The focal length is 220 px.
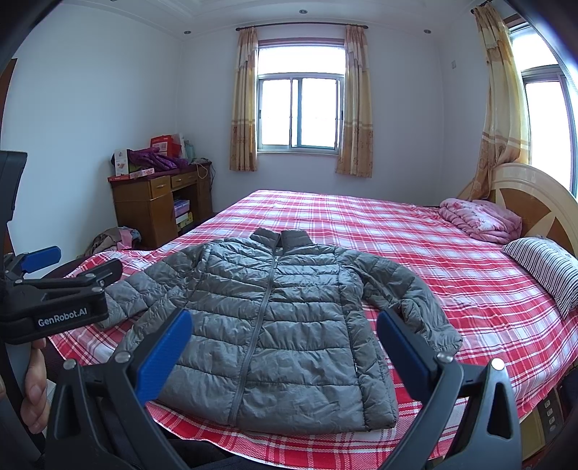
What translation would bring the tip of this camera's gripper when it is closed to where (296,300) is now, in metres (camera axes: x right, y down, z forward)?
(0.032, 0.083, 0.352)

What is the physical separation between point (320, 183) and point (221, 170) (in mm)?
1264

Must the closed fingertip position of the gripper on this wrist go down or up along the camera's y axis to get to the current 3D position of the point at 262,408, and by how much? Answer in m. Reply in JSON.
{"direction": "down", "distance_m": 0.202}

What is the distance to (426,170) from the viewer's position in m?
2.13

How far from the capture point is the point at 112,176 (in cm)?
164.2

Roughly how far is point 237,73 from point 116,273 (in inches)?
110.36

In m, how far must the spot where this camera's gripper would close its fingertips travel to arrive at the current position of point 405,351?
0.07

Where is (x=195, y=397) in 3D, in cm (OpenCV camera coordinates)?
(-13.4, 23.6, 26.9)

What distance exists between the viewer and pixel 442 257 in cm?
71.2

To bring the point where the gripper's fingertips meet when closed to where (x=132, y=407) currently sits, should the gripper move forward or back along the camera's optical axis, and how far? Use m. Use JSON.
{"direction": "back", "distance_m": 0.084}

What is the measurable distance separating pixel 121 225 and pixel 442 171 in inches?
146.33

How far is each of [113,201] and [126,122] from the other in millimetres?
888

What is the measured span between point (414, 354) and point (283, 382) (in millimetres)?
287

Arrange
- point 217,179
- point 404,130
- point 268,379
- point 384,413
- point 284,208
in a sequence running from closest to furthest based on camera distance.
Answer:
point 384,413
point 268,379
point 284,208
point 404,130
point 217,179

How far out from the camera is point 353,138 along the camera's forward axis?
2.12 meters

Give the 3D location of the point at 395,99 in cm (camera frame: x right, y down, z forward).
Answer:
(133.1, -171.2, 189.3)

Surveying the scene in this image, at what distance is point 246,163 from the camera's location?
2492 millimetres

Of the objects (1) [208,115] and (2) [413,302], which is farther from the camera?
(1) [208,115]

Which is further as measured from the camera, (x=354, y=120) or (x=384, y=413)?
(x=354, y=120)

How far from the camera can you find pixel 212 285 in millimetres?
514

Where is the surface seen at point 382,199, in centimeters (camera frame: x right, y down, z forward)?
(121.9, -57.0, 240.9)

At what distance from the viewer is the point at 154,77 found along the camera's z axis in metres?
1.79

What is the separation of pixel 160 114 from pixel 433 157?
344.8cm

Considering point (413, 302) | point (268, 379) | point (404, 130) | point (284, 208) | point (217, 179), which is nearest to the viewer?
point (268, 379)

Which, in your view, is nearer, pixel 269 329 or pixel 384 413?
pixel 384 413

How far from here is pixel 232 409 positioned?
0.855 feet

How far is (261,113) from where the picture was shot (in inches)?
93.92
